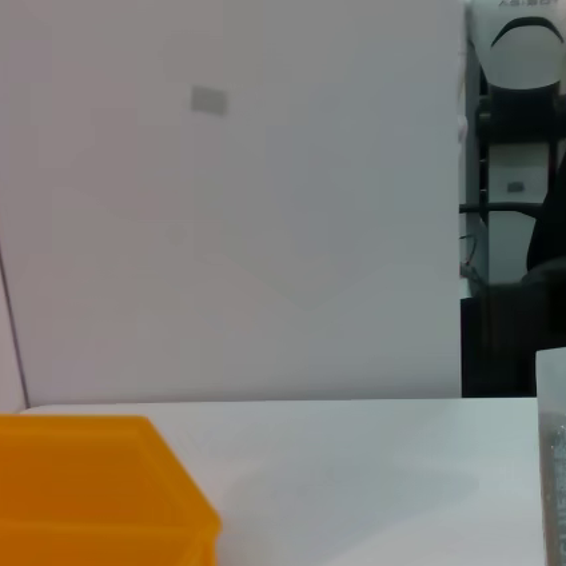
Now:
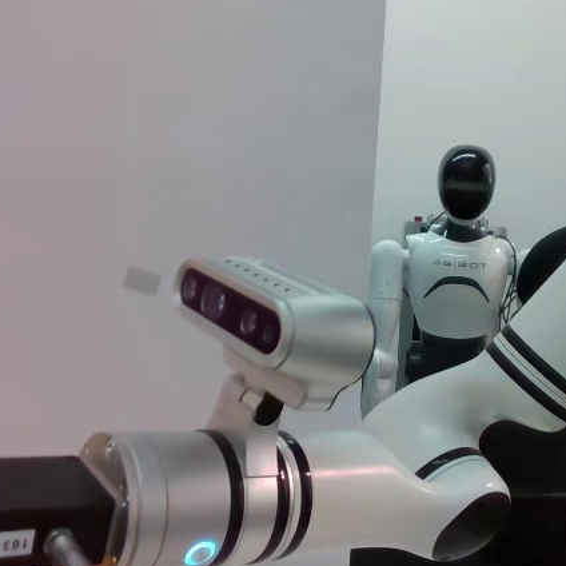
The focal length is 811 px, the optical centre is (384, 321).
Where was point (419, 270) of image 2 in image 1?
[484, 14]
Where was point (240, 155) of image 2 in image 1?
out of view
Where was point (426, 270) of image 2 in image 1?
[492, 13]
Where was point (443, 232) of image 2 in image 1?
out of view
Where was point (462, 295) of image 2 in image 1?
[534, 38]
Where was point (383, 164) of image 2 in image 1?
out of view
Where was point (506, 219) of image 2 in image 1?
out of view
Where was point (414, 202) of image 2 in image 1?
out of view
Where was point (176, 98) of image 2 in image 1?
out of view
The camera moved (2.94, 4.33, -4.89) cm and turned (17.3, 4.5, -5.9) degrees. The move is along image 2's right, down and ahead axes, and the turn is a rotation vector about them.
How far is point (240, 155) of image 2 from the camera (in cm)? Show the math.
Same point in image 1: out of view, so can't triangulate
Estimated depth ≈ 72.8 cm
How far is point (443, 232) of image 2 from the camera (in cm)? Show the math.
Same point in image 1: out of view, so can't triangulate
Estimated depth ≈ 230.3 cm
